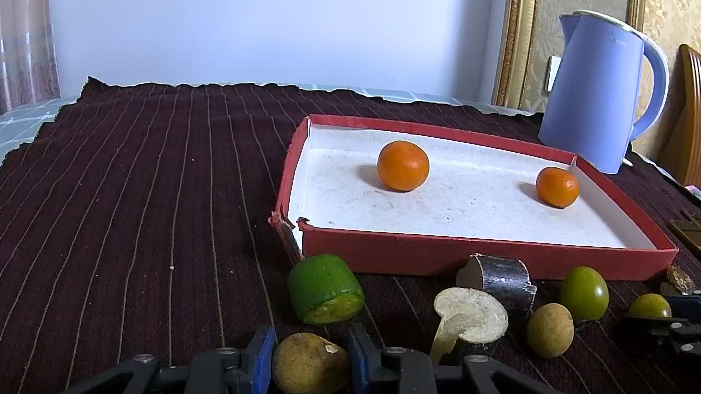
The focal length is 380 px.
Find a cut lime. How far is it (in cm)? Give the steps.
Position in the image: (327, 293)
Edge pixels: (290, 299), (356, 279)
Apparent size = sqrt((356 - 290)^2 + (299 - 279)^2) = 69 px
True size: about 3.2 cm
Depth = focal length * true size / apparent size = 380 * 3.2 / 69 = 17.6 cm
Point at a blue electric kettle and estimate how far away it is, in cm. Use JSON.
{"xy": [589, 113], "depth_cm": 40.7}
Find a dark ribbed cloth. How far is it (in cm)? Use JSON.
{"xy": [119, 236], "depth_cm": 23.0}
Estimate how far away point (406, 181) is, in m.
0.290
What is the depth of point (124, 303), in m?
0.181
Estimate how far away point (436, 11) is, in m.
0.742
